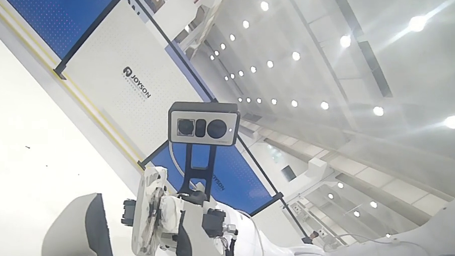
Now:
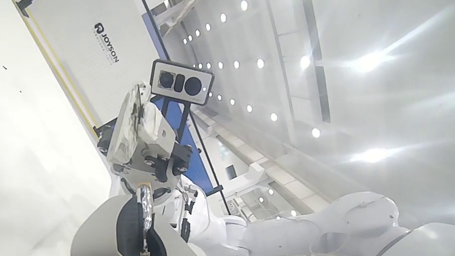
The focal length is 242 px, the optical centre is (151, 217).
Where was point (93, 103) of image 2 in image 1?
[134, 139]
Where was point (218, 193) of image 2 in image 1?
[278, 201]
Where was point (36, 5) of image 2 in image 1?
[70, 67]
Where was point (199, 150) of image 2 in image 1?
[246, 161]
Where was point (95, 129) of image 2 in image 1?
[139, 163]
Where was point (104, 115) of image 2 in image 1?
[145, 149]
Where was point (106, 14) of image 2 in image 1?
[131, 57]
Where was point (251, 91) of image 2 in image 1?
[292, 86]
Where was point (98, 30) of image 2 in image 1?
[127, 73]
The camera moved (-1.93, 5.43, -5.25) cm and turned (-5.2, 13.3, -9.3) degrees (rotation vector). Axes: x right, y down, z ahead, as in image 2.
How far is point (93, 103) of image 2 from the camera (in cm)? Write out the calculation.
Match in image 1: (134, 139)
Lens distortion: small
Without the rotation = (134, 139) rotated by (5.2, -13.3, 9.3) degrees = (90, 104)
Disparity in x = 90 - 93 = -3 px, too small to triangulate
Depth by eye ≈ 295.5 cm
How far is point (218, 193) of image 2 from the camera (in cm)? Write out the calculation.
Match in image 1: (278, 201)
Lens distortion: small
Without the rotation = (278, 201) rotated by (5.2, -13.3, 9.3) degrees = (216, 196)
Disparity in y = 196 - 193 = 3 px, too small to triangulate
Depth by eye ≈ 375.2 cm
